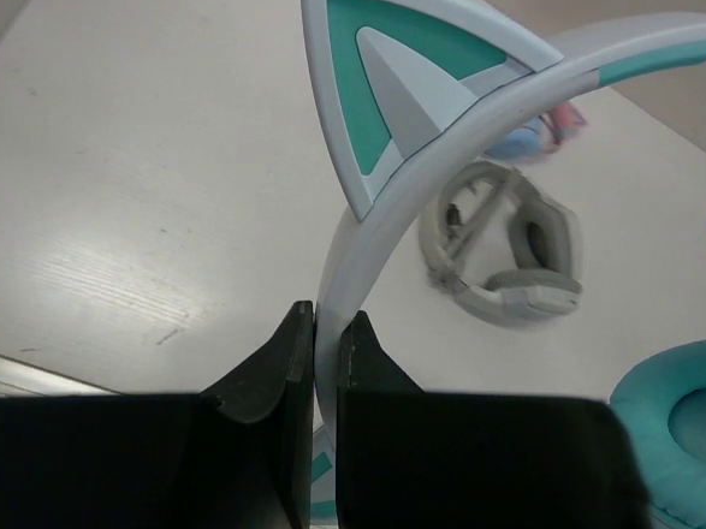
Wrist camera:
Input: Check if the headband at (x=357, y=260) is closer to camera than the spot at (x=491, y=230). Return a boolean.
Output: True
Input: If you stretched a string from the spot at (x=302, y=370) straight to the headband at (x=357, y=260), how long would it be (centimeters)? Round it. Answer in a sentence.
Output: The 3D distance between the spot at (x=302, y=370) and the headband at (x=357, y=260) comes to 4 centimeters.
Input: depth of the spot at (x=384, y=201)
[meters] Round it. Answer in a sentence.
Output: The spot at (x=384, y=201) lies at roughly 0.11 meters from the camera.
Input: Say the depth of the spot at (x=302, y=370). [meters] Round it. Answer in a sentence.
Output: The distance from the camera to the spot at (x=302, y=370) is 0.09 meters.
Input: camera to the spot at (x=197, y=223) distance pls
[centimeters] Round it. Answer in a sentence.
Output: Along the camera's viewing axis, the spot at (x=197, y=223) is 50 centimeters out.
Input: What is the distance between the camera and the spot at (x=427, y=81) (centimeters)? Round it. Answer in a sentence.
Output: Measured from the camera, the spot at (x=427, y=81) is 10 centimeters away.
